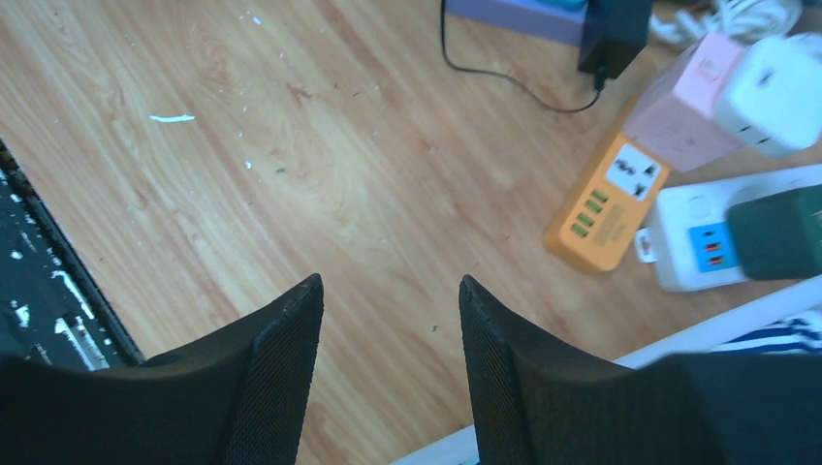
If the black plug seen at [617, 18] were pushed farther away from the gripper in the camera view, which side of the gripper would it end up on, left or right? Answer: Right.
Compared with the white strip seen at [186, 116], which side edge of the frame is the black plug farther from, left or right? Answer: Left.
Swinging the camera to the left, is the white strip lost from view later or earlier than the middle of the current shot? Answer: Later.
